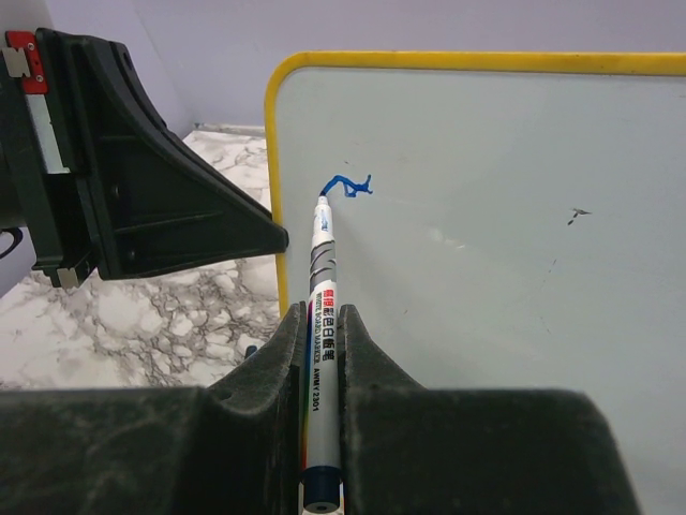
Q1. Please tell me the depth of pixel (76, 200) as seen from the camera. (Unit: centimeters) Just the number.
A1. 17.9

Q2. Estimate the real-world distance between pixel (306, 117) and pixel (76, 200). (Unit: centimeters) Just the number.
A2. 10.5

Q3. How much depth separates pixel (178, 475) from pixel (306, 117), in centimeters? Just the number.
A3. 14.3

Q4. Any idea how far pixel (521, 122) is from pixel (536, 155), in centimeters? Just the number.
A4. 1.2

